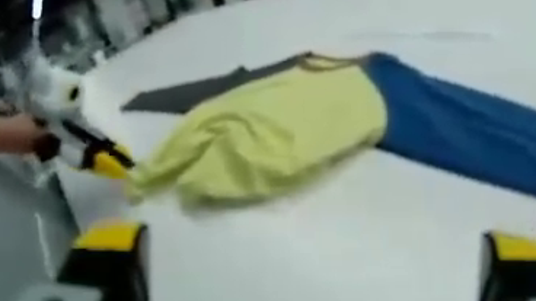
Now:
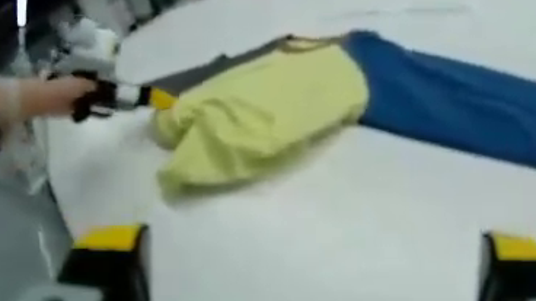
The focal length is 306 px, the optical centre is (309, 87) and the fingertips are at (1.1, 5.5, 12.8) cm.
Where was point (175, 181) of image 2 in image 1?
[193, 193]
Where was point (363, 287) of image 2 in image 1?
out of view
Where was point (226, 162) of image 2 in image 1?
[246, 178]
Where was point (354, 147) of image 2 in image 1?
[371, 170]
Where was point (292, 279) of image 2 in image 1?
[305, 294]
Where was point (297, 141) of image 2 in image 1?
[317, 162]
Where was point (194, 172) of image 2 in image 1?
[213, 185]
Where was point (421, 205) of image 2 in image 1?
[433, 229]
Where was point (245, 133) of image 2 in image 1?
[264, 150]
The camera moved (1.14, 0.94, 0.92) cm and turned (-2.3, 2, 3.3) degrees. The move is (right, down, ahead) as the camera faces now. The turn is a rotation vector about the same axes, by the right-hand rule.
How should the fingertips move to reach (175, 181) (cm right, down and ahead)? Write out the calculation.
In image 1: (193, 193)
Lens distortion: too large to triangulate
Estimated depth ≈ 28.1 cm
Right of the camera ≈ -13.7 cm
Down from the camera ≈ 9.6 cm
From the fingertips = (right, down, depth) - fingertips = (-13.7, 9.6, 28.1) - (1.1, 5.5, 12.8) = (-14.8, 4.1, 15.3) cm
If I closed now, would that point be between the fingertips? no
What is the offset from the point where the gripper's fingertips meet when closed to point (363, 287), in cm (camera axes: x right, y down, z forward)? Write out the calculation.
In image 1: out of view, so can't triangulate
Estimated depth ≈ 15.9 cm
Right of the camera ≈ 3.3 cm
Down from the camera ≈ 12.4 cm
From the fingertips = (right, down, depth) - fingertips = (3.3, 12.4, 15.9) - (1.1, 5.5, 12.8) = (2.2, 6.9, 3.1) cm
If I closed now, would that point be between the fingertips? no
